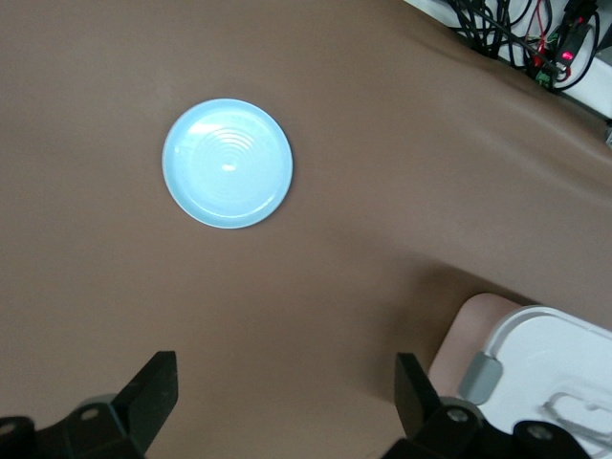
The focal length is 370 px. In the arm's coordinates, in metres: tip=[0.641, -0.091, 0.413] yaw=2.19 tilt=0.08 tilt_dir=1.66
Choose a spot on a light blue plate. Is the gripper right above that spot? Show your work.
Light blue plate: at (228, 163)
Going straight down, the gripper lands at: (284, 239)
Error right in the picture ≈ -0.079 m
Error up in the picture ≈ 0.118 m
Picture right, in the arm's axes = (cos(yaw), sin(yaw)) = (cos(2.19), sin(2.19)) = (-0.580, 0.814)
Picture up, in the arm's axes = (-sin(yaw), cos(yaw)) = (-0.814, -0.580)
Move = error right × picture right + error up × picture up = -0.079 × (-0.580, 0.814) + 0.118 × (-0.814, -0.580) = (-0.050, -0.133) m
New position = tip + move = (0.641, -0.091) + (-0.050, -0.133) = (0.591, -0.224) m
Length of the move = √((-0.050)² + (-0.133)²) = 0.142 m
Lined up (within 0.02 m)? 0.142 ≥ 0.02, so no
